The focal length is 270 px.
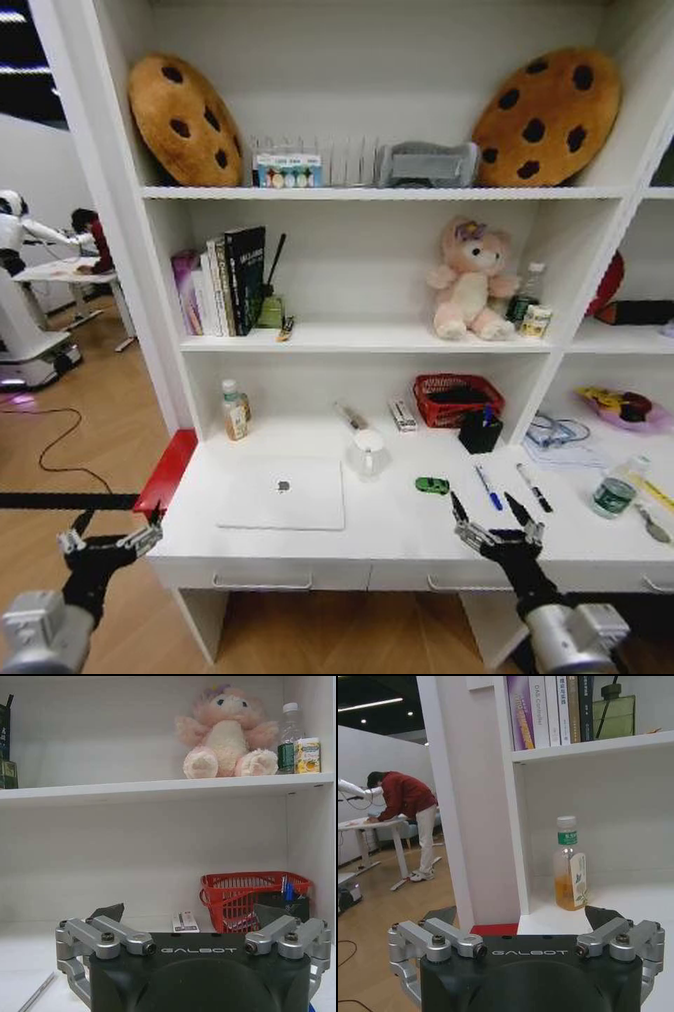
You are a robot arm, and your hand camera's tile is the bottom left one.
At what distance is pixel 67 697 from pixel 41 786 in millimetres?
254

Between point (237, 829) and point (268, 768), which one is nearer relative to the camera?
point (268, 768)

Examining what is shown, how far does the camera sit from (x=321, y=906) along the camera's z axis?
1.924 feet

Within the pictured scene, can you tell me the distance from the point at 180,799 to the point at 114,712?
1.006ft

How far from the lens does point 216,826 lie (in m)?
0.77

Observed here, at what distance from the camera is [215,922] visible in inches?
24.81

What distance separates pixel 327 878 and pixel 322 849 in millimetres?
62

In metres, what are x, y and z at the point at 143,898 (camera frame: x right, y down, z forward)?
(-0.071, 0.156, 0.787)

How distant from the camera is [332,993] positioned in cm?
39.1

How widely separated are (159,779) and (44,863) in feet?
1.33

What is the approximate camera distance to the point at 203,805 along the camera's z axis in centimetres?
76.4

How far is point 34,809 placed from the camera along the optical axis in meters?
0.78

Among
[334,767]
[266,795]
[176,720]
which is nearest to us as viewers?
[334,767]

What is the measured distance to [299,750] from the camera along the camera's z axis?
56.4 centimetres

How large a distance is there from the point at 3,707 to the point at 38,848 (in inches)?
15.34

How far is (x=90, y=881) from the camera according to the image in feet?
2.59

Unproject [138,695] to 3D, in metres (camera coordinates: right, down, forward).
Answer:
(-0.081, -0.405, 0.751)

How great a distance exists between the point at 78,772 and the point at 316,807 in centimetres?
61.4

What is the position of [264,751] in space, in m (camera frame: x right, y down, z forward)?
(0.191, -0.183, 0.539)

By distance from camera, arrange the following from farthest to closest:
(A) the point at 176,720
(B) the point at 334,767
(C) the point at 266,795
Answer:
(C) the point at 266,795 → (A) the point at 176,720 → (B) the point at 334,767

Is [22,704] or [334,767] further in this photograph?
[22,704]

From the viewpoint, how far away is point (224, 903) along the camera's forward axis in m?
0.60

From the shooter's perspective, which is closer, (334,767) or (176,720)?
(334,767)
